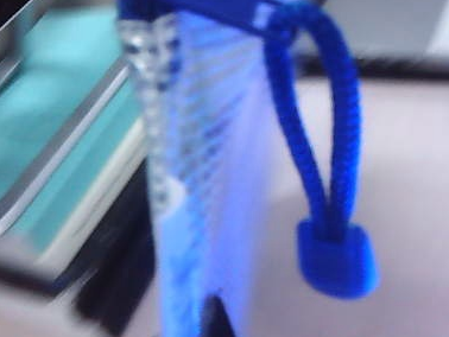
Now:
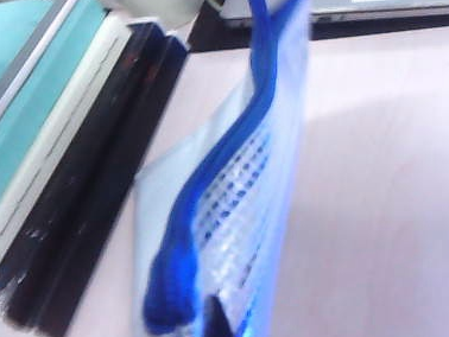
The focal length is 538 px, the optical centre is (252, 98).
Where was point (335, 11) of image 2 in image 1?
[414, 56]
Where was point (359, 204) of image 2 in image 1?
[415, 255]
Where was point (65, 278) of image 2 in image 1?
[129, 279]
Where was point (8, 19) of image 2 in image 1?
[105, 30]
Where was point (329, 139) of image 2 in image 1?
[392, 185]
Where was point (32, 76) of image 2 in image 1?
[122, 87]
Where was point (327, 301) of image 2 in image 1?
out of view
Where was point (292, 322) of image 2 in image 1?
out of view
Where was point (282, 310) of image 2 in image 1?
out of view
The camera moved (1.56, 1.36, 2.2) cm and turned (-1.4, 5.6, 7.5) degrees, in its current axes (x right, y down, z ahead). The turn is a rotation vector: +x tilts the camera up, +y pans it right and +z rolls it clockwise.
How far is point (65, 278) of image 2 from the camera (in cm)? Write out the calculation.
Same point in image 1: (129, 279)
Lens distortion: small
Corrected for the turn = (129, 279) rotated by (1.4, -5.6, -7.5) degrees = (98, 287)
Disparity in x = 98 − 65 = 33 px
Pixels from centre = 98 − 252 = -154 px
Depth = (focal length × move right − pixels from centre × move ahead) / disparity = (538 × 1.56 − (-154) × 2.2) / 33 = (839.28 − (-338.8)) / 33 = 1178.08 / 33 = 35.7 cm
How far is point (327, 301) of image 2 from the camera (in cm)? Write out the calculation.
Same point in image 1: out of view, so can't triangulate
Depth by eye ≈ 31.5 cm
